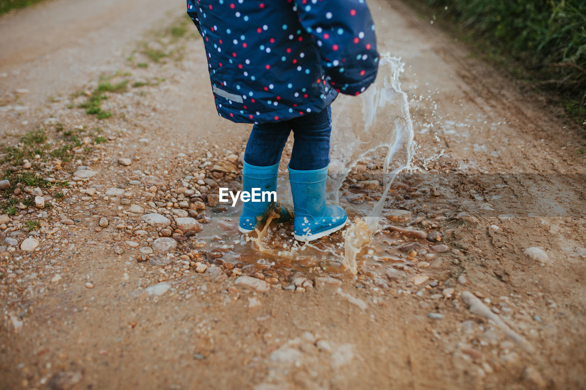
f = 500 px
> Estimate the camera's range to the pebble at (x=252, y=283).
Around 1.23 metres.
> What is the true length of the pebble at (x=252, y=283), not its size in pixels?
Around 0.09 metres, longest side.
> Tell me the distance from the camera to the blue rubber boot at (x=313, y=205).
The blue rubber boot at (x=313, y=205) sits about 1.39 metres away.
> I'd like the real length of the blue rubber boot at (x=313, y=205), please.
0.19 metres.
